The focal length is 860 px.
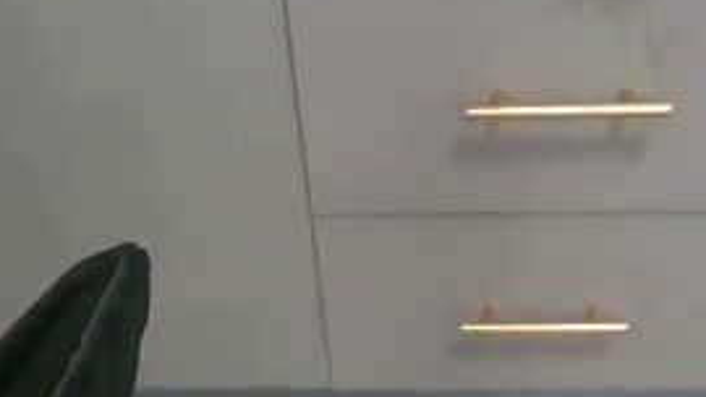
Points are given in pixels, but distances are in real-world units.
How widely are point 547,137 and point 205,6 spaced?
10.98 inches

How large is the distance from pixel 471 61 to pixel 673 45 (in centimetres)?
14.9

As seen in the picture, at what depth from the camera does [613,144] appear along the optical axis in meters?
0.685

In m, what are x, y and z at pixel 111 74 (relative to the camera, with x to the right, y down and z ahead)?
(-0.182, -0.092, 0.674)

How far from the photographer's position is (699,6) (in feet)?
2.010

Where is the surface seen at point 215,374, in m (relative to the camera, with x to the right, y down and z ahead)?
(-0.139, 0.182, 0.874)

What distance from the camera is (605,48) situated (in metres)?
0.637

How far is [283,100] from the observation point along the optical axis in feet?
2.212

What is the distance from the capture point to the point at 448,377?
2.834 ft

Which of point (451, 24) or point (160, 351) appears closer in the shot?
point (451, 24)

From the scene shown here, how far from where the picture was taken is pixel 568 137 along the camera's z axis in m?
0.683

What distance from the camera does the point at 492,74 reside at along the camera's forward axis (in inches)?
25.78

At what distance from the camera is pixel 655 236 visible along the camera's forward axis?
2.417 ft

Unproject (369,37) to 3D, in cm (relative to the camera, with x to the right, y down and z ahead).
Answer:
(1.4, -11.6, 64.0)

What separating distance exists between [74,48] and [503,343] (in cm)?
46.4

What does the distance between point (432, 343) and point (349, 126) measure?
10.14 inches

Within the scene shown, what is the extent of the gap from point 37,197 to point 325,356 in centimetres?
30.3

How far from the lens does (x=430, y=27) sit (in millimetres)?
634

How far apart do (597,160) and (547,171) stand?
4.1 centimetres
